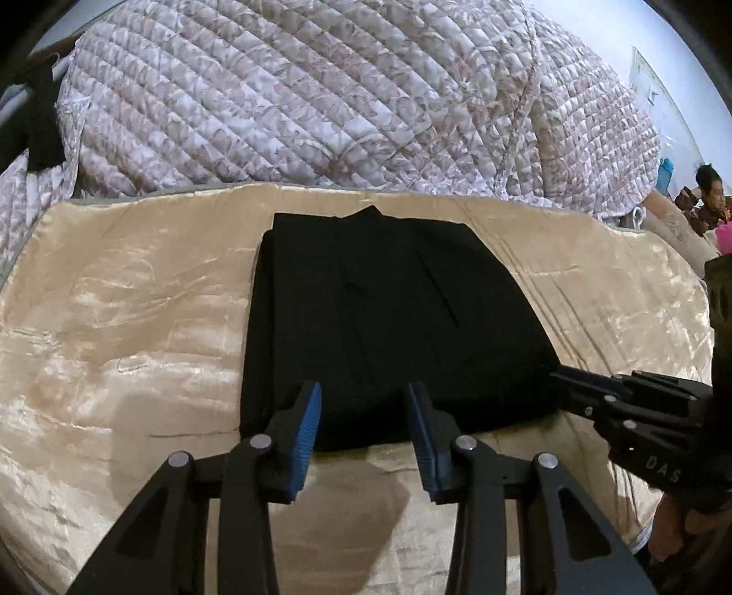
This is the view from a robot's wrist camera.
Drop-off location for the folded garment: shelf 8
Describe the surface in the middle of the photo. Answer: It is a flat surface covered with a shiny, gold-beige material.
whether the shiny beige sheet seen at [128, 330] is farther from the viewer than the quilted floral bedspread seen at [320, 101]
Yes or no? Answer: no
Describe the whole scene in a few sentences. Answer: A folded black garment lies on a shiny gold-beige cover, with a quilted, pale patterned fabric behind it. Two dark gripper fingers with blue inner faces reach in from the bottom, and another black gripper held by a hand touches the garment from the right. A person is partly visible in the background at the far right.
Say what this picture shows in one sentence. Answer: Two grippers are positioned around a folded black garment on a shiny gold-beige cover, with a quilted fabric behind it.
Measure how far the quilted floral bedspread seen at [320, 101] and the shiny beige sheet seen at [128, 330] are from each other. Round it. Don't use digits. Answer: thirty-seven centimetres
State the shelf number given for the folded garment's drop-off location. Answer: Shelf 8
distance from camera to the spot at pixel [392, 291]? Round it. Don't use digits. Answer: nineteen centimetres
